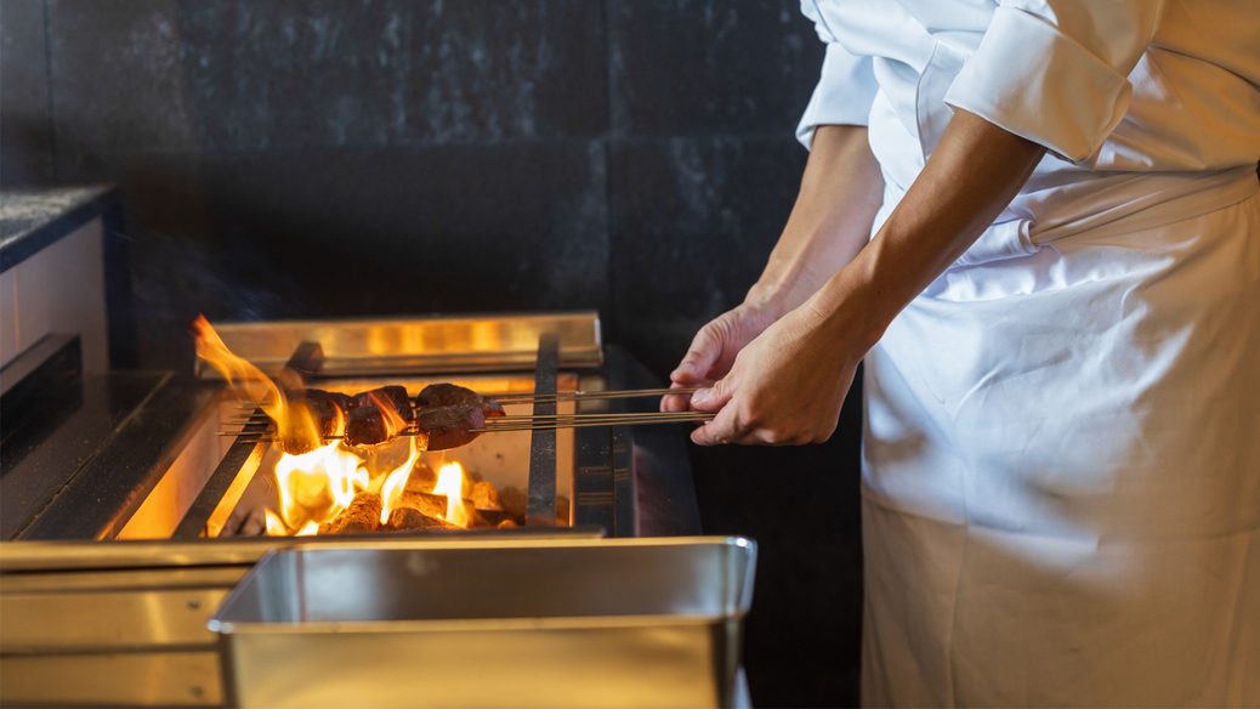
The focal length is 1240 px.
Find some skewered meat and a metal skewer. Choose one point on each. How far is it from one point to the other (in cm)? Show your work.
Skewered meat: pixel (457, 398), depth ~ 92.2 cm
Metal skewer: pixel (551, 423), depth ~ 88.0 cm
Gap across the image ~ 7.5 cm
Depth gap = 92.2 - 88.0 = 4.2 cm
Total distance = sqrt(gap across the image**2 + depth gap**2) = sqrt(7.5**2 + 4.2**2) = 8.6 cm
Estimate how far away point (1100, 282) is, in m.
0.830
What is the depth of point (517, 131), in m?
1.188
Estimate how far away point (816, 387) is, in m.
0.847
